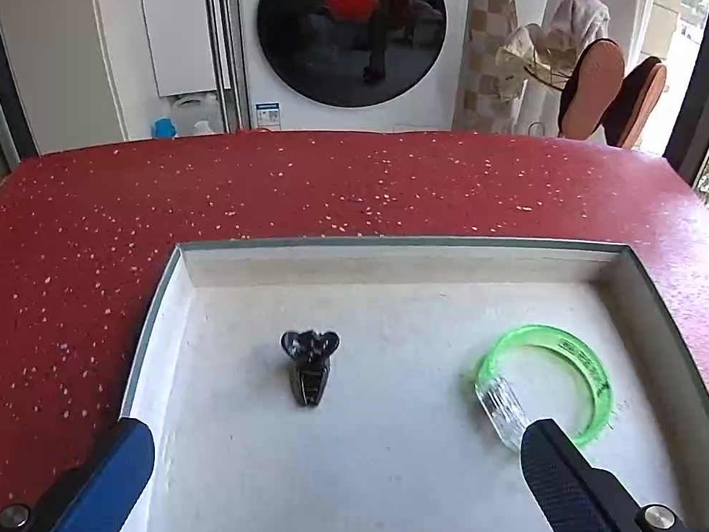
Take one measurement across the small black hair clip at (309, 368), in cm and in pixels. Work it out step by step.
Physical size ≈ 3.8 cm
Opposite edges: (309, 329), (309, 407)
Apparent size = 407 - 329 = 78 px
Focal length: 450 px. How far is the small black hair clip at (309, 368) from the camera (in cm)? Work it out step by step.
Distance from the camera = focal length * physical size / apparent size = 450 * 3.8 / 78 = 21.9 cm
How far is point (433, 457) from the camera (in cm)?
19.5
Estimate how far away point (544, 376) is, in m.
0.223
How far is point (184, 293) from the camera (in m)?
0.251
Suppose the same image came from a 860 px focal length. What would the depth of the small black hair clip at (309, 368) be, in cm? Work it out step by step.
Distance from the camera = focal length * physical size / apparent size = 860 * 3.8 / 78 = 41.9 cm
